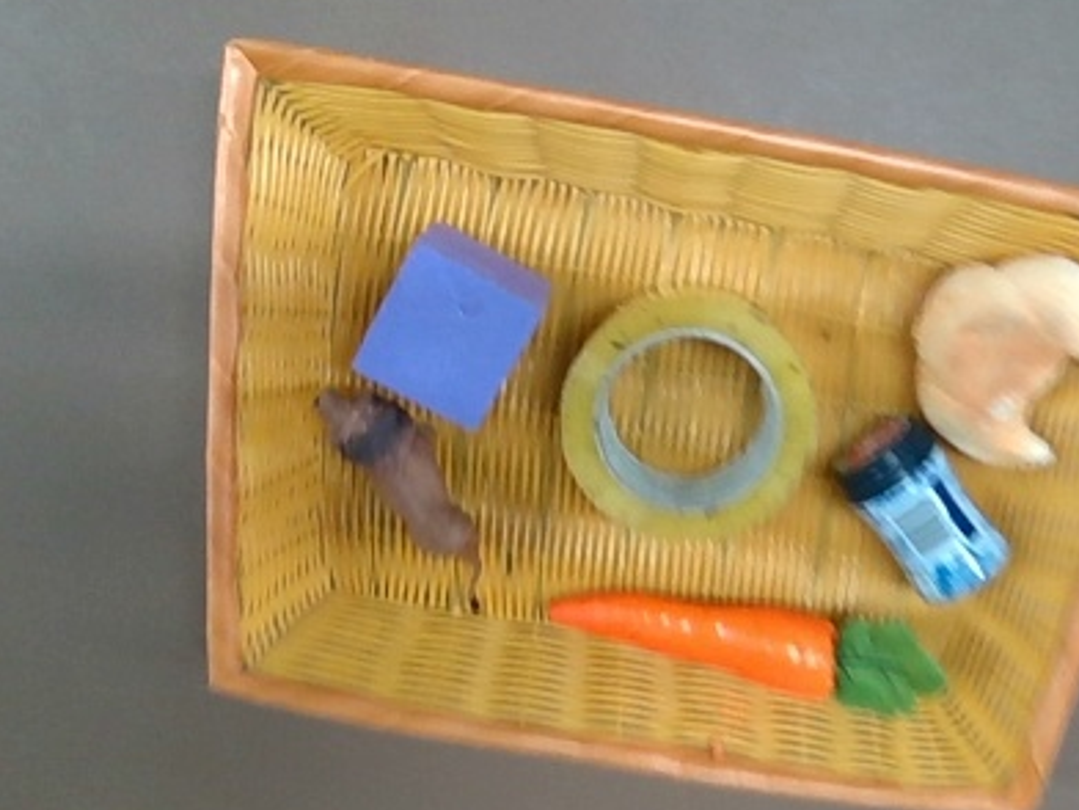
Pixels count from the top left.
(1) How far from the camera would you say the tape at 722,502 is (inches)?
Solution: approx. 19.0 inches
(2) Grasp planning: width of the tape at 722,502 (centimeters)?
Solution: approx. 11.1 centimeters
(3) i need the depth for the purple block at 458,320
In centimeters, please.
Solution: approx. 44.2 centimeters
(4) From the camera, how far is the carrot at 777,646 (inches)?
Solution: approx. 20.4 inches
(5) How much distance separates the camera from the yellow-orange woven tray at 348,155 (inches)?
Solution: approx. 18.6 inches
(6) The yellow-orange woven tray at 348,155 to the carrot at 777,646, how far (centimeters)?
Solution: approx. 30.2 centimeters
